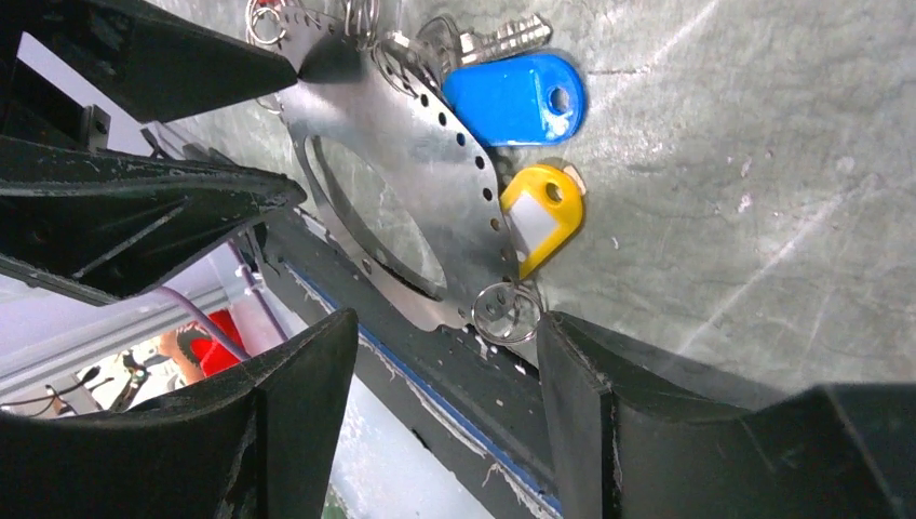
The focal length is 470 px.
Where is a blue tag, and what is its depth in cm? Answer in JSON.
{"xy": [516, 96], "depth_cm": 12.1}
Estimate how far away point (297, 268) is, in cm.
35.2
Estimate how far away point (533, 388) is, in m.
0.174
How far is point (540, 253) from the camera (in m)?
0.139
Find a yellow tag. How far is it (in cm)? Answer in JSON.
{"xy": [542, 195], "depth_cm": 12.9}
